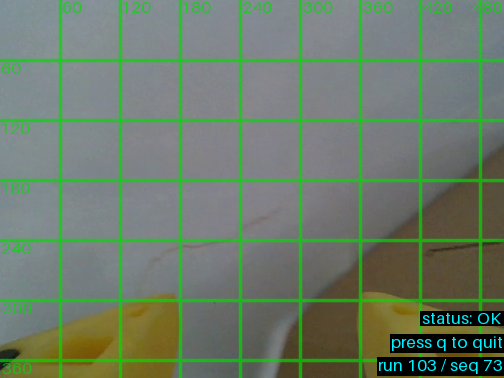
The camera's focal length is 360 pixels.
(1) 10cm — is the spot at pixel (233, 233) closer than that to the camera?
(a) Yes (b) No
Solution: b
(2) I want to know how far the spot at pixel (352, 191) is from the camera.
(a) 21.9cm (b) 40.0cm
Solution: a
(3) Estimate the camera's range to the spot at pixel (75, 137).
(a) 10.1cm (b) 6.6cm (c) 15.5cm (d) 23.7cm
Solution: c
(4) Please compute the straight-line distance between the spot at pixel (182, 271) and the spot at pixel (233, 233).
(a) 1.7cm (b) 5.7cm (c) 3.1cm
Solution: c
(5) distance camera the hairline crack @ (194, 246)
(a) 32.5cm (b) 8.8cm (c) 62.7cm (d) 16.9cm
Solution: d
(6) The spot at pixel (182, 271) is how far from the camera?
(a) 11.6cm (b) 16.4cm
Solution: b
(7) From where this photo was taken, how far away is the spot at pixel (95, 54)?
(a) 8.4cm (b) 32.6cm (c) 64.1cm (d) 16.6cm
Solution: d
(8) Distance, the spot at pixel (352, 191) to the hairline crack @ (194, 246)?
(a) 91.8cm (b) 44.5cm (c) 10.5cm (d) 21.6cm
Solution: c
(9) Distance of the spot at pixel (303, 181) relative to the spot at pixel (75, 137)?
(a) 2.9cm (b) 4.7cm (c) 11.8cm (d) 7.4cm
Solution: c
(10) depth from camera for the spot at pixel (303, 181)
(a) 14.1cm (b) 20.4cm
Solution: b
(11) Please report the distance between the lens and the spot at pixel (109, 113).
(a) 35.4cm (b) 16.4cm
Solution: b
